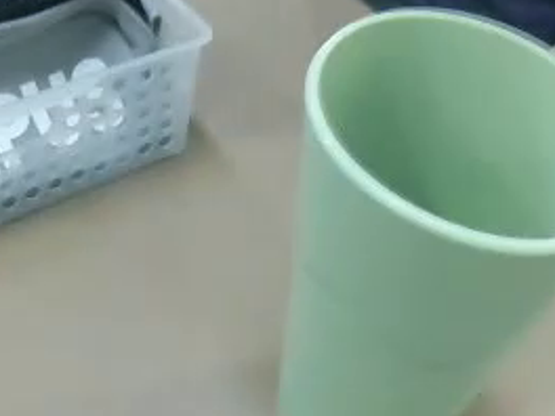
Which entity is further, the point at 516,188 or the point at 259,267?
the point at 259,267

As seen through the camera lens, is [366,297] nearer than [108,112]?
Yes

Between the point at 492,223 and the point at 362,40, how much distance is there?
0.071 meters

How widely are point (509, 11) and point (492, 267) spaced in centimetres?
40.6

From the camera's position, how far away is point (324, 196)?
0.581 feet

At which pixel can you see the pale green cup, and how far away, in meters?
(440,272), 0.162 meters

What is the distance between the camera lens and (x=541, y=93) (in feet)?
0.654

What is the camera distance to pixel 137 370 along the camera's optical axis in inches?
11.29

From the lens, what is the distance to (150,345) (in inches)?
11.60

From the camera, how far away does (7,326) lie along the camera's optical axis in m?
0.296

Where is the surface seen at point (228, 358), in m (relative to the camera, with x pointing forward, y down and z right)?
(0.293, 0.058, -0.019)

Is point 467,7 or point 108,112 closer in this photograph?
point 108,112

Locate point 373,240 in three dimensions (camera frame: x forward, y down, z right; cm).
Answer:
(16.7, 0.7, 2.1)

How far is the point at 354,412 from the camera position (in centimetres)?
22.1

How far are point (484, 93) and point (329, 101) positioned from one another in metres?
0.049

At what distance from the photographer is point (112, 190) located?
0.348 metres

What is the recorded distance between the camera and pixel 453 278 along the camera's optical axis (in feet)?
0.534

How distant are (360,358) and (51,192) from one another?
18.5 cm
